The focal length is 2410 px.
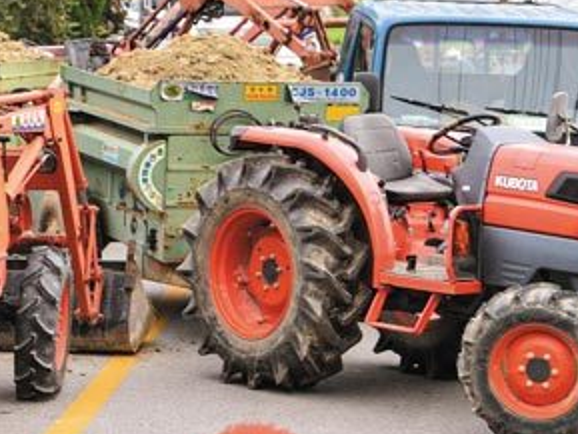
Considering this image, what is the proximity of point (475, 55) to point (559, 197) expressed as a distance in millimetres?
3307

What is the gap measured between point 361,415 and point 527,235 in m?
1.35

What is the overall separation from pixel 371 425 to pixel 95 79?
490 cm

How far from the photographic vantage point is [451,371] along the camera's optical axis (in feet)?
47.4

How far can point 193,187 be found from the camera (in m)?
15.8

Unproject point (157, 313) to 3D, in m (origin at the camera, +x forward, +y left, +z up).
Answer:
(17.09, 0.94, -0.68)

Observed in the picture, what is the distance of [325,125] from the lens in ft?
46.7

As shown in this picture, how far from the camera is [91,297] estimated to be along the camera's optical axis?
14.6 meters

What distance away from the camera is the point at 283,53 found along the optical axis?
21797 mm

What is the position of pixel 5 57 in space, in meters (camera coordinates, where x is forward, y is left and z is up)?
(20.47, 2.42, 1.37)

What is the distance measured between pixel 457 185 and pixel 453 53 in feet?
8.80

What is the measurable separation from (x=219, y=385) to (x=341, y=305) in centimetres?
106

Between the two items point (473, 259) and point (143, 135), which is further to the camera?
point (143, 135)

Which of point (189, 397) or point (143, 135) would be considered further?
point (143, 135)

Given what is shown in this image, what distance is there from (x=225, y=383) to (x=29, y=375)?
5.20ft

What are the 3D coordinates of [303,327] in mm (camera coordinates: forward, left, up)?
(13349, -77, -608)

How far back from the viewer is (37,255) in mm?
13223

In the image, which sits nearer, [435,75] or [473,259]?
[473,259]

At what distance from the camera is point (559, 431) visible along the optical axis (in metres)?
11.9

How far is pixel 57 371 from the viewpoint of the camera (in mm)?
12998

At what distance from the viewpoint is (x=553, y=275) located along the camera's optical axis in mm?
12539
